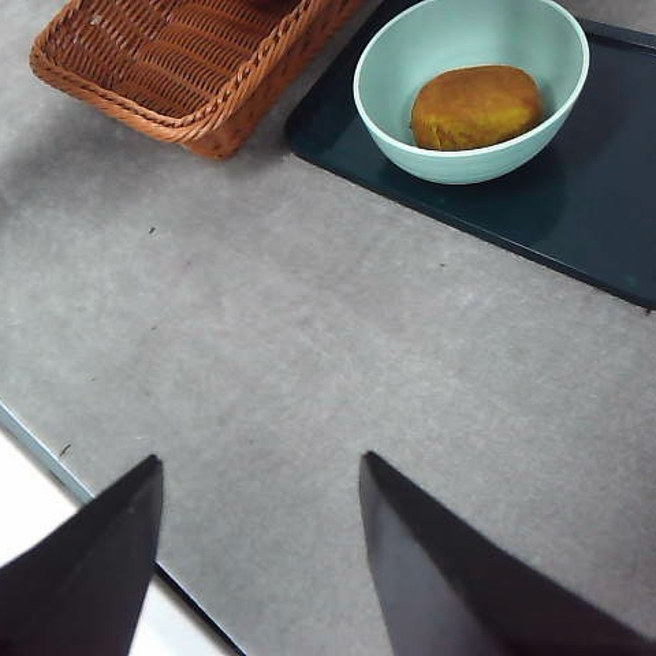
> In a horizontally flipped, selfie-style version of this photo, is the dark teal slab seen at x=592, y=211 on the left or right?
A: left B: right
A
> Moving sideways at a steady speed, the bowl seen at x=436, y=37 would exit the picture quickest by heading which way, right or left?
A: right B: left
A
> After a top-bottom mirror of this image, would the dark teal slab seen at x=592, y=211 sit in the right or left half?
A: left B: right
B
